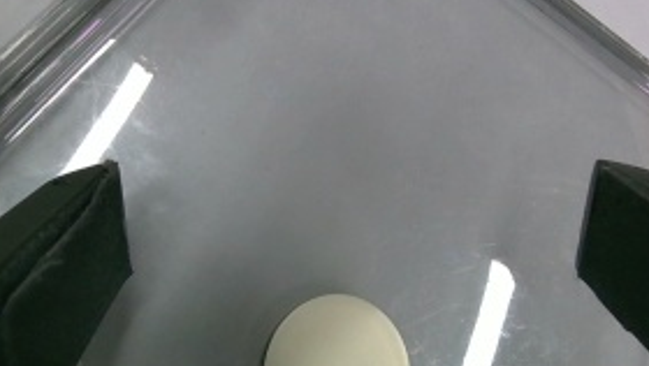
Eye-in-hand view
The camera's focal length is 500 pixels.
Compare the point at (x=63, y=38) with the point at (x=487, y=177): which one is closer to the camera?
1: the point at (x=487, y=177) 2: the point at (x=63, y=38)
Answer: 2
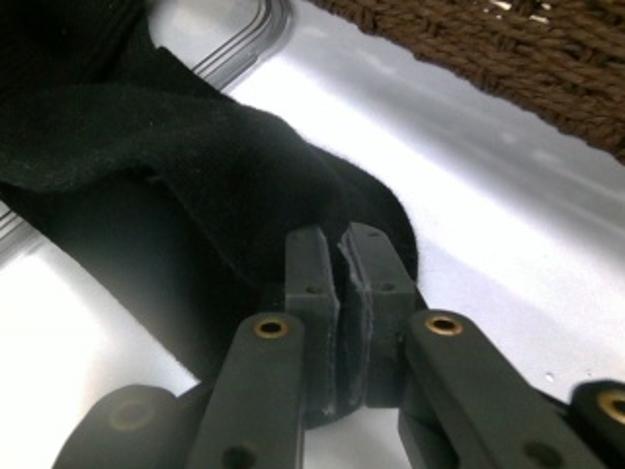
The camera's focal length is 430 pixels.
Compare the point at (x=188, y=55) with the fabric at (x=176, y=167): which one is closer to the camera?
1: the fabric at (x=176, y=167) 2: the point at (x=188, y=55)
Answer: 1
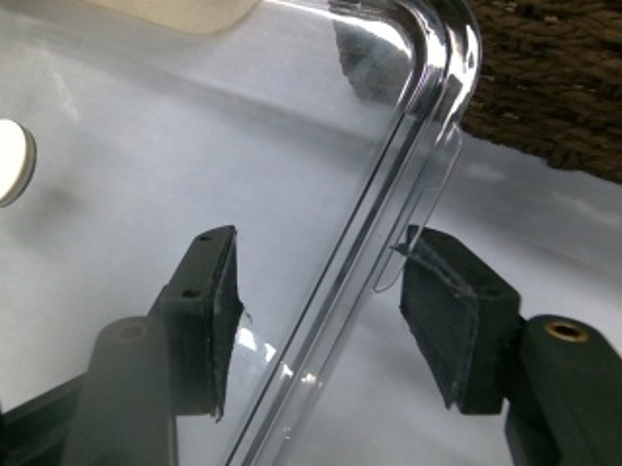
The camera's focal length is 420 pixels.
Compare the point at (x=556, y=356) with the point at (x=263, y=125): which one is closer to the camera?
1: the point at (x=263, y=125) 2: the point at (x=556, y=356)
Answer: 2
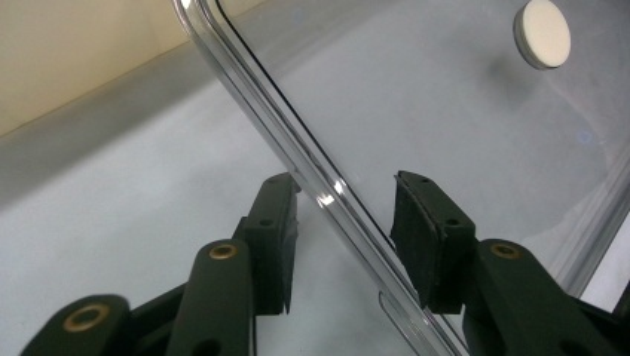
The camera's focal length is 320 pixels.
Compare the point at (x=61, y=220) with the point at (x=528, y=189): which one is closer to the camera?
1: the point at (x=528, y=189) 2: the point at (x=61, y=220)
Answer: 2
